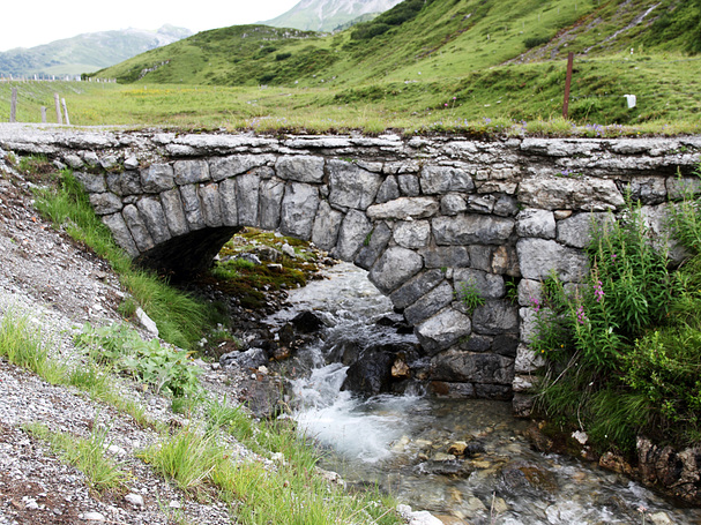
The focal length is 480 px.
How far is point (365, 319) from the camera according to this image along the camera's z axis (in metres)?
10.9

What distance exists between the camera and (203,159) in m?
8.10

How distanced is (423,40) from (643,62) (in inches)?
1116

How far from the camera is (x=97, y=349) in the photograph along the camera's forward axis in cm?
449

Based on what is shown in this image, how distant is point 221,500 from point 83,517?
2.92ft

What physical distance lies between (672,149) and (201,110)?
16.3 metres

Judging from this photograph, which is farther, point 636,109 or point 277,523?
point 636,109

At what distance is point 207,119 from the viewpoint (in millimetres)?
10965

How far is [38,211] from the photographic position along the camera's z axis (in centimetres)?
768

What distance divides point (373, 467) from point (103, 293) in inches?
173

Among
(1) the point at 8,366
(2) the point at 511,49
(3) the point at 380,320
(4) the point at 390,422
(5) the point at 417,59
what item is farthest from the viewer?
(5) the point at 417,59

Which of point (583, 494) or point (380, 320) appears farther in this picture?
point (380, 320)

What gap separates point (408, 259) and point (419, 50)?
35.6 meters

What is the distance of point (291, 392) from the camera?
780 cm

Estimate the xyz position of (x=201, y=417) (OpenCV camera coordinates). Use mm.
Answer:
(-1391, 1445, 4507)

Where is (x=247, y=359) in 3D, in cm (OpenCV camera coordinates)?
(-181, 171, 850)

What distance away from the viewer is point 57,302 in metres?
5.64

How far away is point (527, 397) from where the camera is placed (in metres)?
6.63

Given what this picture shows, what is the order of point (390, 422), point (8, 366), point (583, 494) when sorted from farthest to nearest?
point (390, 422)
point (583, 494)
point (8, 366)

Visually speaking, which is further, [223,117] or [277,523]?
[223,117]

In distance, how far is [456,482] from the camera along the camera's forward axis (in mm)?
5344

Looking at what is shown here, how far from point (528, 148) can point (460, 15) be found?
42.1 metres

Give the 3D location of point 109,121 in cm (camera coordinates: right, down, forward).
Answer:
(-727, -424, 1452)
